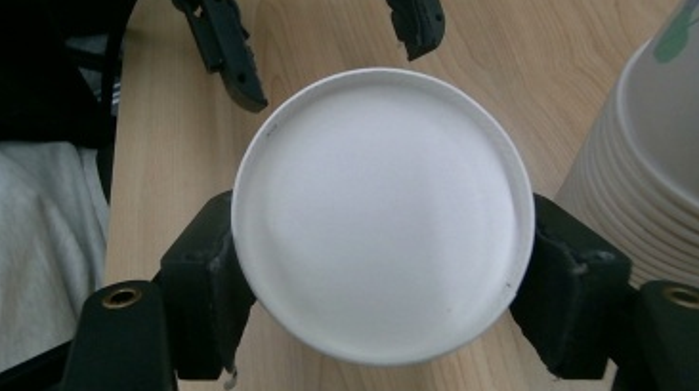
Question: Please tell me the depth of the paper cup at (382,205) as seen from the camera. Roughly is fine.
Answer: Roughly 8 cm.

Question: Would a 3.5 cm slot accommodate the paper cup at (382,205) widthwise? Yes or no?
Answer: no

